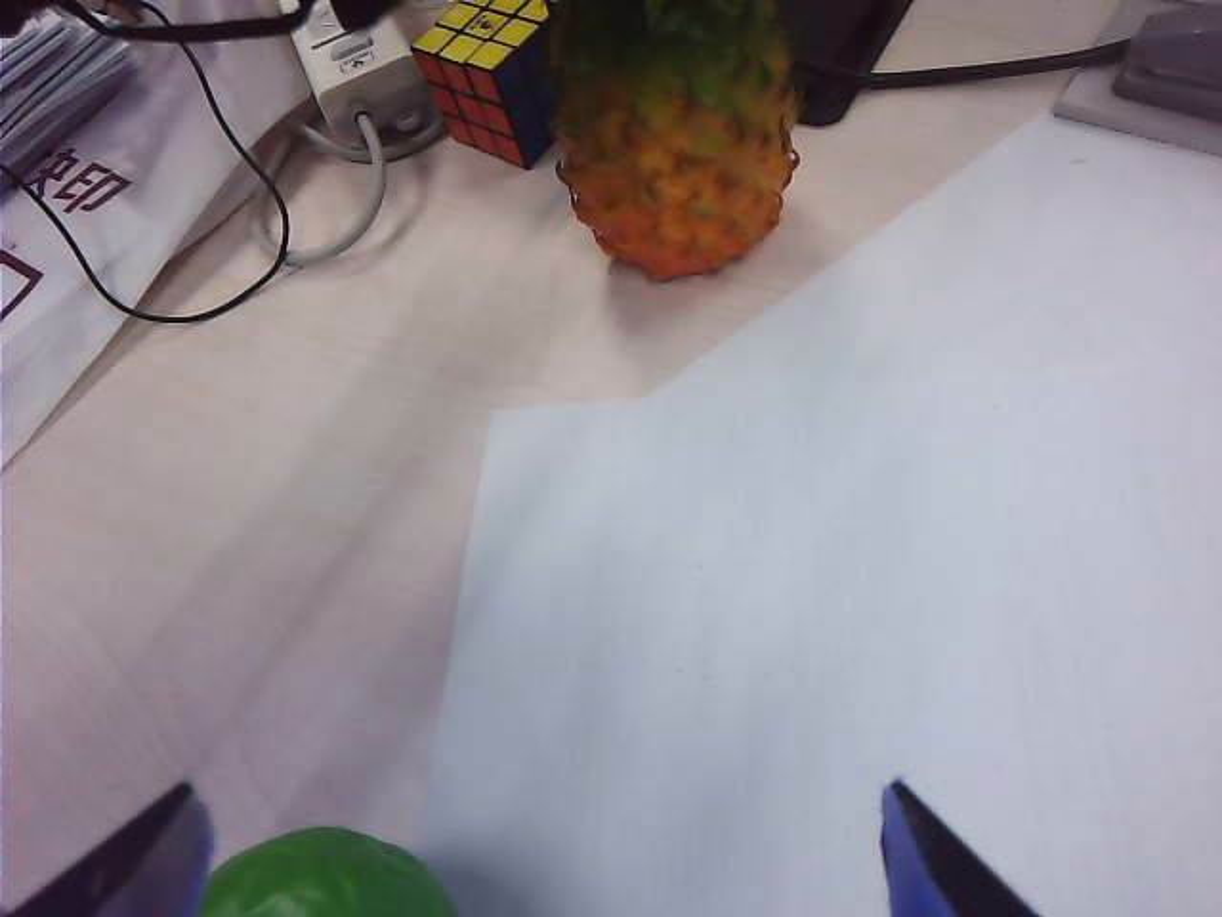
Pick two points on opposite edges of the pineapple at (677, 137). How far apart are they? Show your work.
Physical span ≈ 9.0 cm
Edges: (560, 141), (789, 135)
Apparent span = √((789 - 560)² + (141 - 135)²) = 229 px
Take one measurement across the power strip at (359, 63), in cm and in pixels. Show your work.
Physical span ≈ 5.5 cm
Edges: (310, 85), (406, 43)
Apparent span = √((406 - 310)² + (85 - 43)²) = 105 px
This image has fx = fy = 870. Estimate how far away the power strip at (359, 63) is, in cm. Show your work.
Depth = focal length · physical span / apparent span = 870 · 5.5 / 105 = 45.6 cm
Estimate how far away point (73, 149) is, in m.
0.49
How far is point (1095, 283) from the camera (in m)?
0.34
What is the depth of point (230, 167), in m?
0.46
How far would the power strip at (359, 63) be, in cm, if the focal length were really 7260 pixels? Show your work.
Depth = focal length · physical span / apparent span = 7260 · 5.5 / 105 = 380.3 cm
